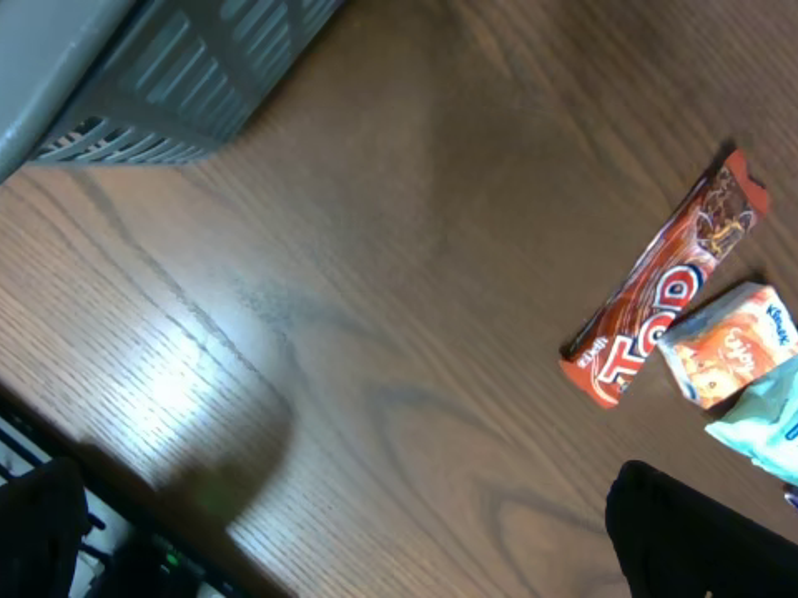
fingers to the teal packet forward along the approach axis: 20.1 cm.
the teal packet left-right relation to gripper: Right.
